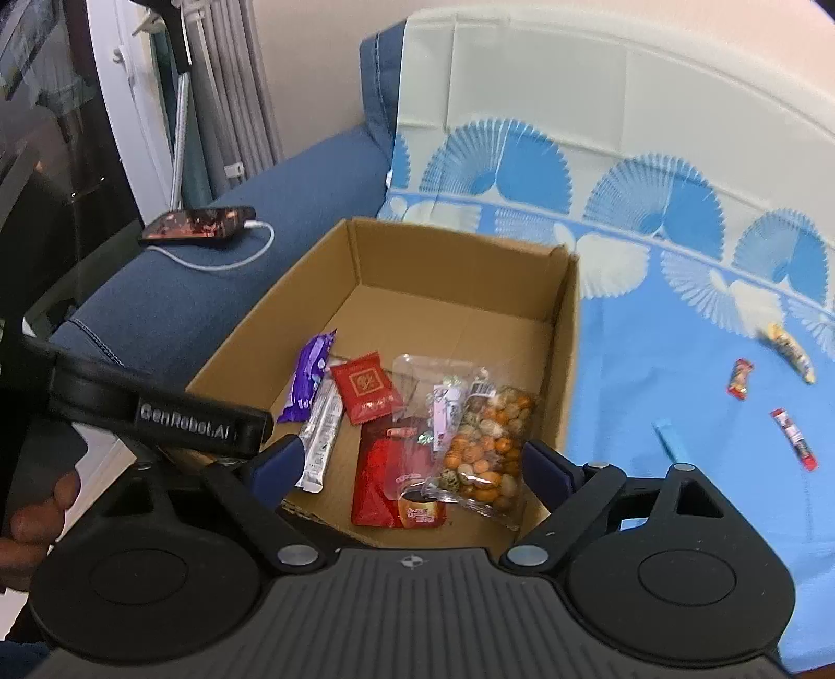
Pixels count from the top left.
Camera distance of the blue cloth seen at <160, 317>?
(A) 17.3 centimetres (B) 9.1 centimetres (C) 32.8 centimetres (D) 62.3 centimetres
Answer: (C) 32.8 centimetres
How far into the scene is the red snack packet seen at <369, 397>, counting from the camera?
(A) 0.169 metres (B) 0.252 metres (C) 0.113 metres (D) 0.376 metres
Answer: (D) 0.376 metres
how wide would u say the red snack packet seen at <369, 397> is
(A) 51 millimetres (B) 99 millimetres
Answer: (A) 51 millimetres
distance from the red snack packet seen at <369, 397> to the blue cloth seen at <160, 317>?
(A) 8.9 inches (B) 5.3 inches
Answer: (A) 8.9 inches
